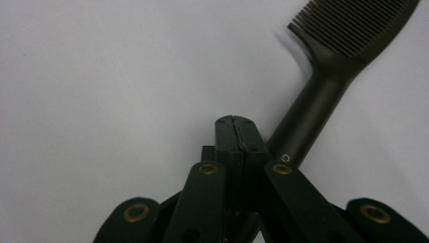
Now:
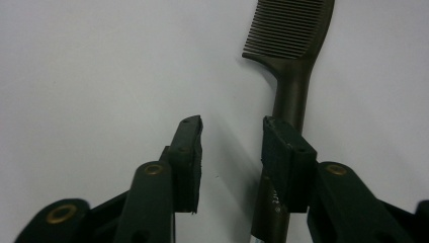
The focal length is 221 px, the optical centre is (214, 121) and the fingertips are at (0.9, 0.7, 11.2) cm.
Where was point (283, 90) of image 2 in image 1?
[314, 86]
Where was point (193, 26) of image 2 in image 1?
out of view
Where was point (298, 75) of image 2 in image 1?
[339, 74]
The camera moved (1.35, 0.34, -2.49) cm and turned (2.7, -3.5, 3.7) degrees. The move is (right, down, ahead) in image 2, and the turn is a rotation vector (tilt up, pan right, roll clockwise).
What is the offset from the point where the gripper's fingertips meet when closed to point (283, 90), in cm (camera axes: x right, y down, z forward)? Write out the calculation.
In image 1: (314, 86)
Lens distortion: small
With the camera's turn undone = (314, 86) rotated by (-2.7, 3.5, -3.7) degrees = (328, 89)
Disparity in x = 328 - 283 = 45 px
Pixels from centre = 328 - 214 = 114 px
Depth = (focal length * move right - pixels from centre * move ahead) / disparity = (221 * 1.35 - 114 * (-2.49)) / 45 = (298.35 - (-283.86)) / 45 = 582.21 / 45 = 12.9 cm
Right of the camera = (x - centre x) * depth / focal length = (283 - 214) * 12.9 / 221 = 4.0 cm
Down from the camera = (y - centre y) * depth / focal length = (90 - 121) * 12.9 / 221 = -1.8 cm
From the fingertips = (right, down, depth) - fingertips = (4.0, -1.8, 12.9) - (0.9, 0.7, 11.2) = (3.1, -2.5, 1.7) cm
Between the fingers? no
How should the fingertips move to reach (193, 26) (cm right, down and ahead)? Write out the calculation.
In image 1: out of view, so can't triangulate
Depth by eye: about 15.5 cm
Right of the camera = (x - centre x) * depth / focal length = (193 - 214) * 15.5 / 221 = -1.5 cm
Down from the camera = (y - centre y) * depth / focal length = (26 - 121) * 15.5 / 221 = -6.7 cm
From the fingertips = (right, down, depth) - fingertips = (-1.5, -6.7, 15.5) - (0.9, 0.7, 11.2) = (-2.4, -7.4, 4.3) cm
Between the fingers? no
